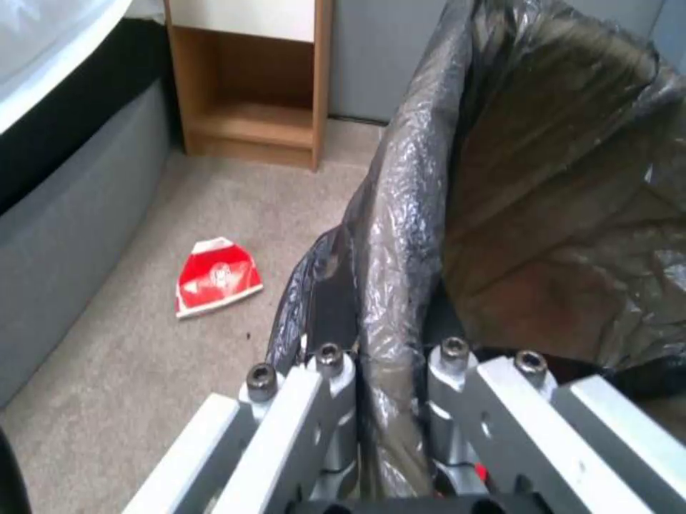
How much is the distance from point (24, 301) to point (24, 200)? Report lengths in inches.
I'd say 4.2 inches.
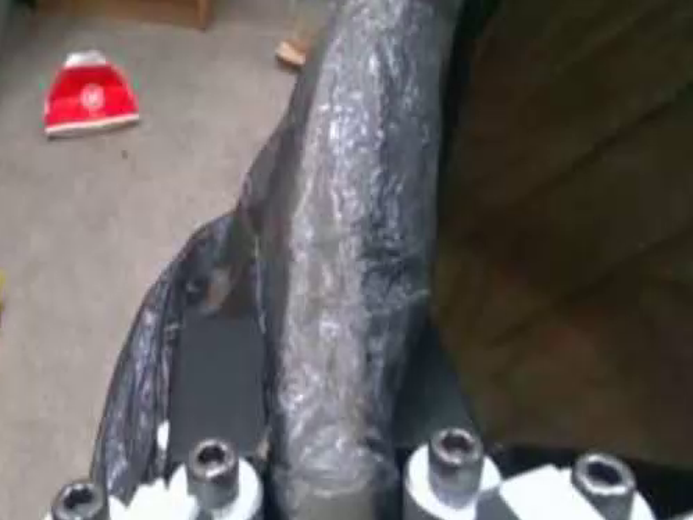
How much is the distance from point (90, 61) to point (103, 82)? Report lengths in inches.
I'd say 1.3 inches.
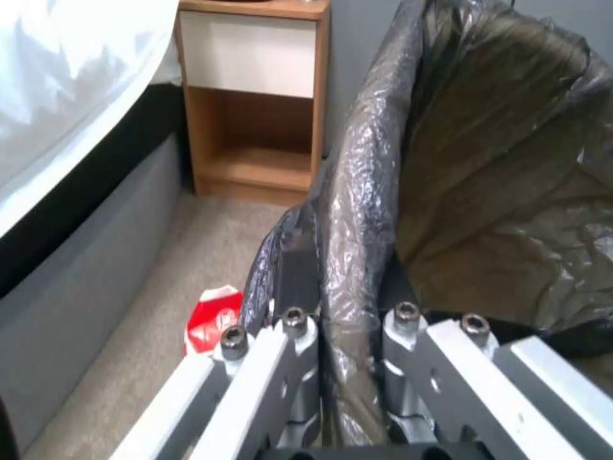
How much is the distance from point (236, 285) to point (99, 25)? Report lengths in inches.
I'd say 18.4 inches.
